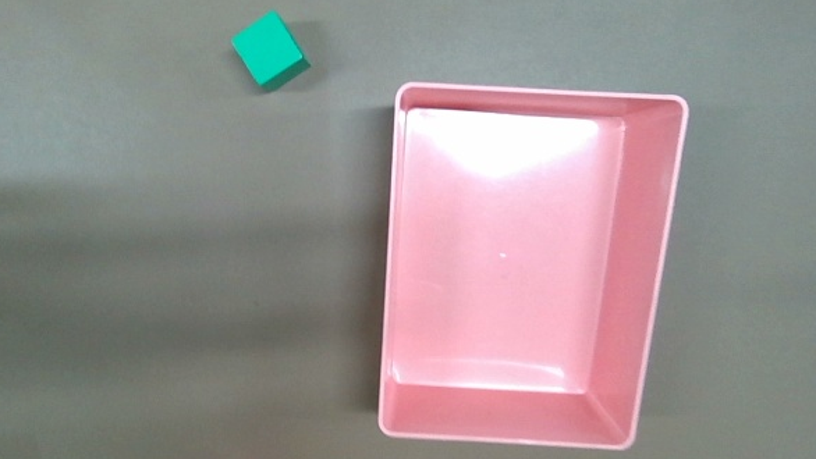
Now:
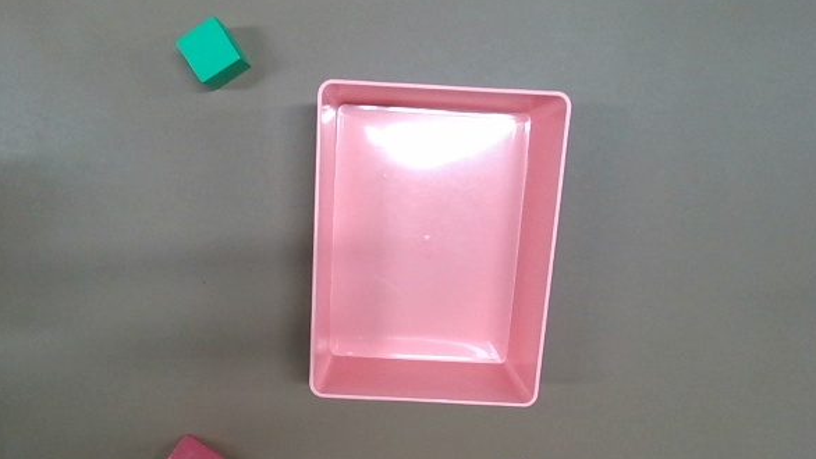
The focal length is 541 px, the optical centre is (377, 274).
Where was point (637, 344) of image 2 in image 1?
[735, 373]
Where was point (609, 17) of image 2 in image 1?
[720, 6]
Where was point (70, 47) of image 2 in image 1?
[113, 46]
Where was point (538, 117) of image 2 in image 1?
[638, 122]
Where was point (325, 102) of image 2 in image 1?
[402, 106]
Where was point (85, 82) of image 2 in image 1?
[129, 85]
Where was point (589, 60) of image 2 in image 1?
[695, 56]
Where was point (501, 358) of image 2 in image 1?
[583, 387]
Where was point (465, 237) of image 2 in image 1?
[547, 254]
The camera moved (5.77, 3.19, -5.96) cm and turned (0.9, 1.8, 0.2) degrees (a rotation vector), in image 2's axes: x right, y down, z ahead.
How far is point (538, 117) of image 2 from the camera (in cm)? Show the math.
Same point in image 1: (638, 122)
Lens distortion: small
With the camera's turn undone = (638, 122) rotated by (-0.9, -1.8, -0.2) degrees = (616, 132)
Parallax in x = 616 − 538 = 78 px
Pixels from centre = 616 − 377 = 239 px
Depth = (focal length × move right − pixels from centre × move ahead) ÷ parallax = (541 × 5.77 − 239 × (-5.96)) ÷ 78 = (3121.57 − (-1424.44)) ÷ 78 = 4546.01 ÷ 78 = 58.3 cm
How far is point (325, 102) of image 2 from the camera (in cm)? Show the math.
Same point in image 1: (402, 106)
Lens distortion: small
With the camera's turn undone = (402, 106) rotated by (-0.9, -1.8, -0.2) degrees = (384, 115)
Parallax in x = 384 − 325 = 59 px
Pixels from centre = 384 − 377 = 7 px
Depth = (focal length × move right − pixels from centre × move ahead) ÷ parallax = (541 × 5.77 − 7 × (-5.96)) ÷ 59 = (3121.57 − (-41.72)) ÷ 59 = 3163.29 ÷ 59 = 53.6 cm
